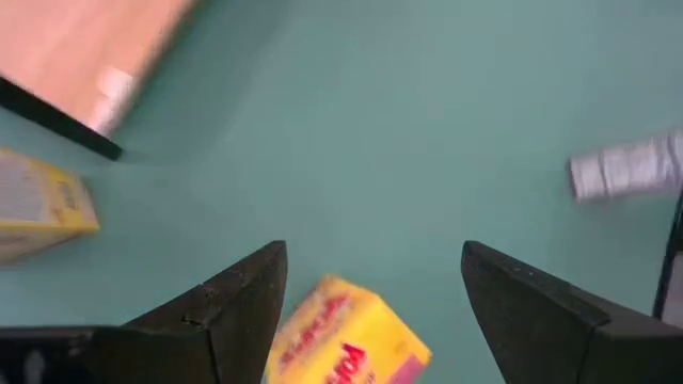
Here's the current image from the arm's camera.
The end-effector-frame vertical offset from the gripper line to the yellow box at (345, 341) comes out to seven centimetres down.
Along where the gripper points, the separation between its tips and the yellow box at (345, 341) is four centimetres.
